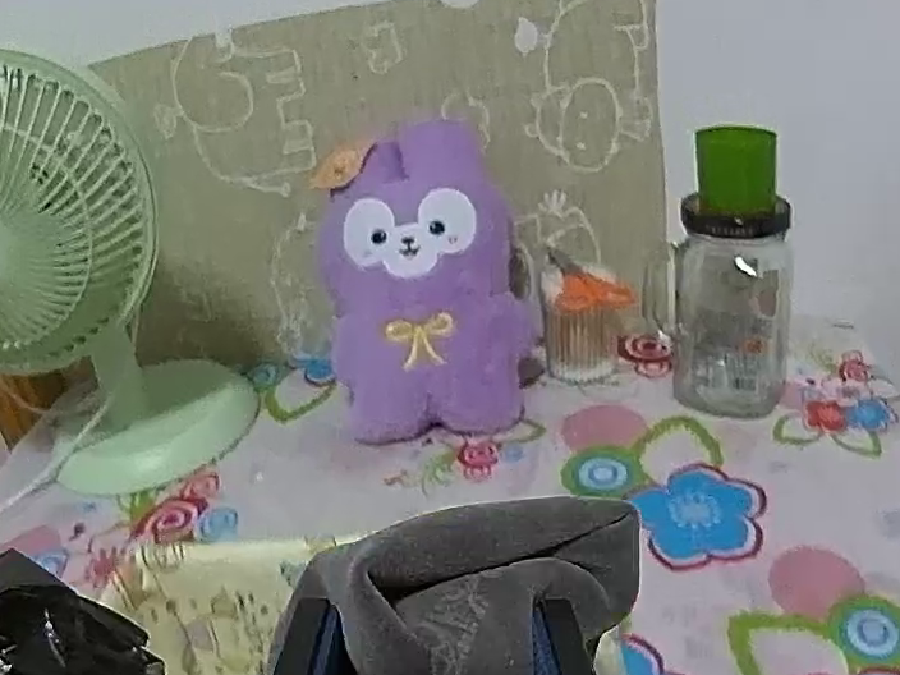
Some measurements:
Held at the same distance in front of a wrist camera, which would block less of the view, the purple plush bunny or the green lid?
the green lid
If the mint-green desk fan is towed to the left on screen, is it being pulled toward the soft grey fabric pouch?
no
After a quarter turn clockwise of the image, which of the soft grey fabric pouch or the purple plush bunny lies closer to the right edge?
the purple plush bunny
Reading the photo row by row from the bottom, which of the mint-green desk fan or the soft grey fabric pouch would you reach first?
the soft grey fabric pouch
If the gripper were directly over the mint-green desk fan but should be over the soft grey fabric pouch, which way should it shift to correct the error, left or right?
right
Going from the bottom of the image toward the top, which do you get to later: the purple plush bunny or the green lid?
the green lid
